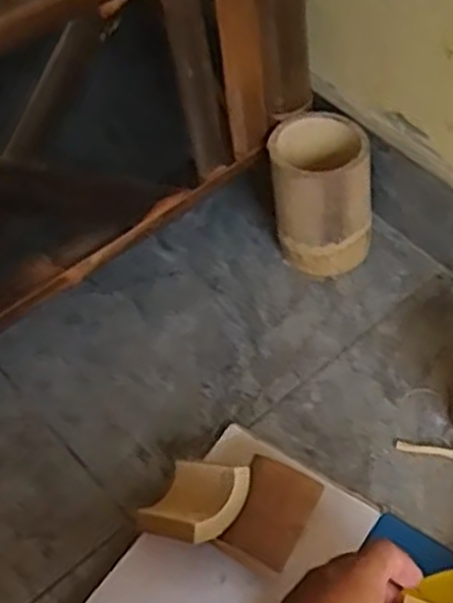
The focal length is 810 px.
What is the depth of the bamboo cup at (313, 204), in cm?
72.5
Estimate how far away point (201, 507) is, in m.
0.583
